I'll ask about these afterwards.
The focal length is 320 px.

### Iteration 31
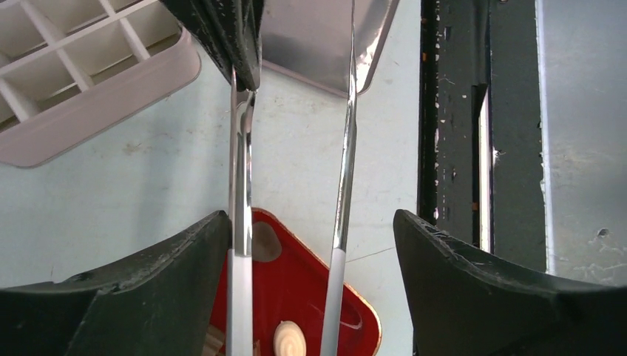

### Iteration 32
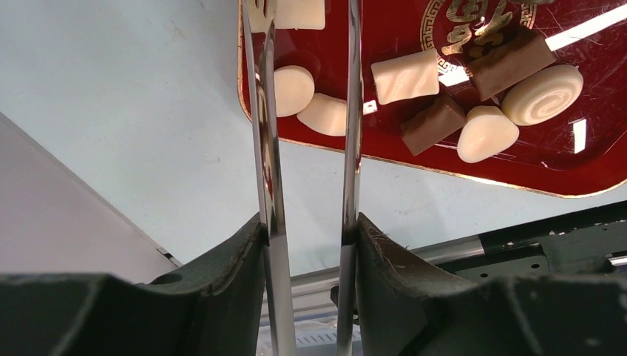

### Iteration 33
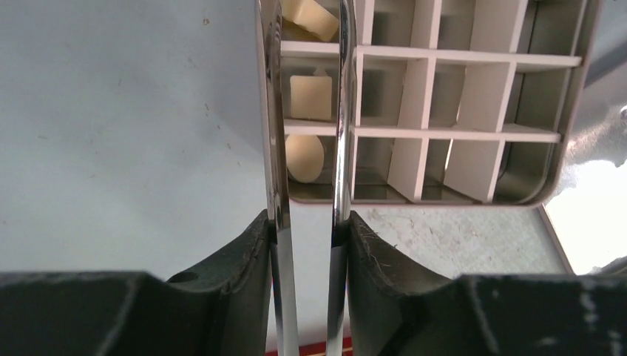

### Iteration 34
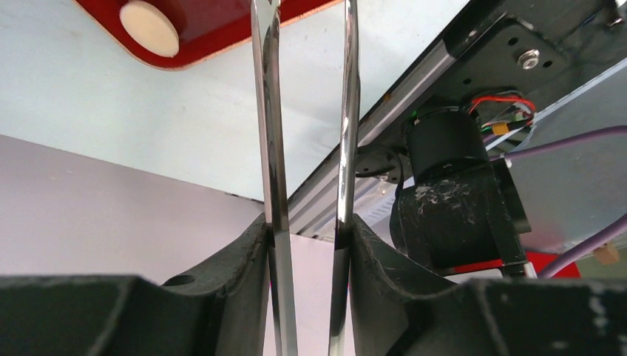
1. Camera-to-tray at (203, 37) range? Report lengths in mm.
about 233 mm
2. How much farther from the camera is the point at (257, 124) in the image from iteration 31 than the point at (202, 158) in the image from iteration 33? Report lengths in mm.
61 mm
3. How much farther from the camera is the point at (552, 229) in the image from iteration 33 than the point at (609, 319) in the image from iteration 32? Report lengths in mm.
239 mm
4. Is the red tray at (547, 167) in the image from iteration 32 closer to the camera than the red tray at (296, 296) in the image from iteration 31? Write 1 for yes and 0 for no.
1
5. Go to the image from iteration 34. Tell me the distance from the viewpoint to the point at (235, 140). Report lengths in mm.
about 335 mm
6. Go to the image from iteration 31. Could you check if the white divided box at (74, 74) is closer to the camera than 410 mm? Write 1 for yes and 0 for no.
1
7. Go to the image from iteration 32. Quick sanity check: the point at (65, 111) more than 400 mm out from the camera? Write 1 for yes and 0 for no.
0
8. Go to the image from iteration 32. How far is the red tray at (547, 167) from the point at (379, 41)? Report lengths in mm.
about 142 mm
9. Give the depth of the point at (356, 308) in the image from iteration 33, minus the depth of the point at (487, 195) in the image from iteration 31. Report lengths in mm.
-214 mm
